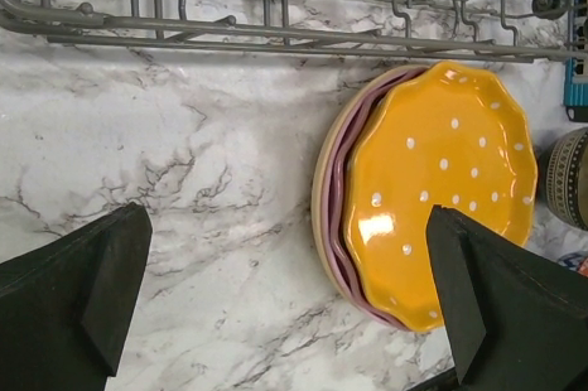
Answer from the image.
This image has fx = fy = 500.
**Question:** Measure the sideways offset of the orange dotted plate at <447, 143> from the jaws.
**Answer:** 110 mm to the right

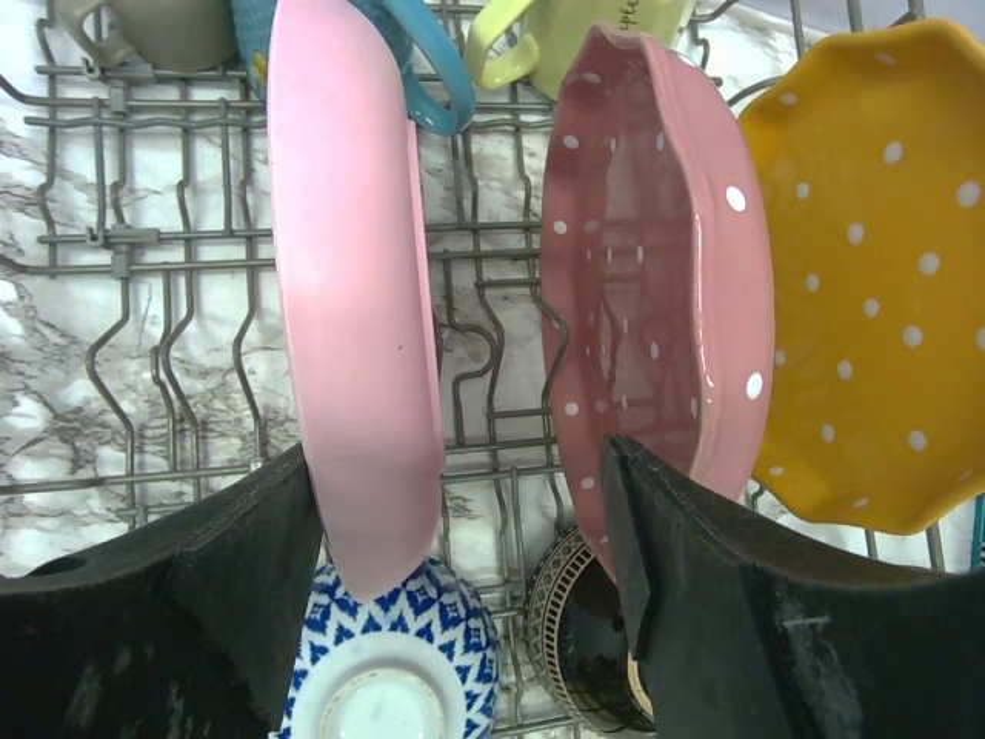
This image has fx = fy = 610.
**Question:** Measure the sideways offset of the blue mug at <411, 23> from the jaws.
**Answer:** 27 mm to the left

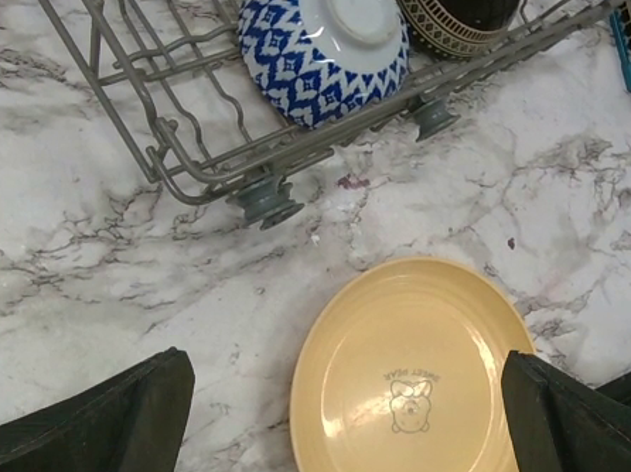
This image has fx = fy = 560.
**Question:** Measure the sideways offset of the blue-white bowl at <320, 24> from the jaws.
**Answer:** 22 mm to the left

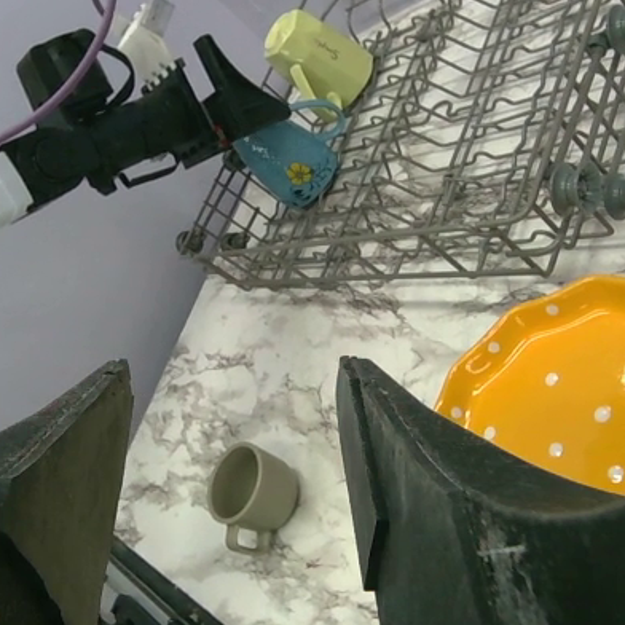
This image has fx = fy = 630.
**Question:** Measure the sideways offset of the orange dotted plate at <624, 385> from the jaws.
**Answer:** 191 mm to the right

